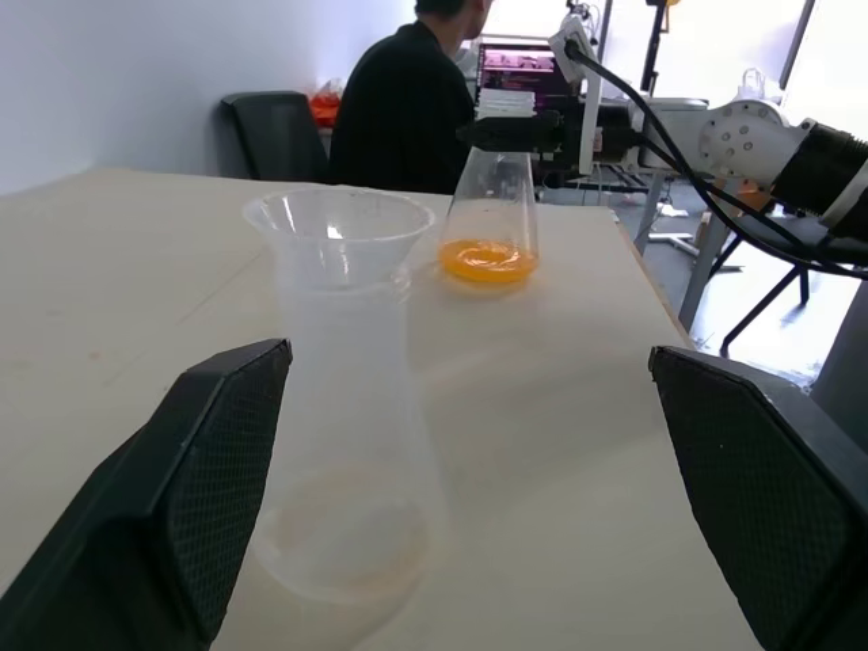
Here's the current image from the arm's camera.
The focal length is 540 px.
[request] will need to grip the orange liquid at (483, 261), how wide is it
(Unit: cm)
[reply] Approximately 3.5 cm.
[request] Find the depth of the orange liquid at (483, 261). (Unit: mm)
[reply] 462 mm.
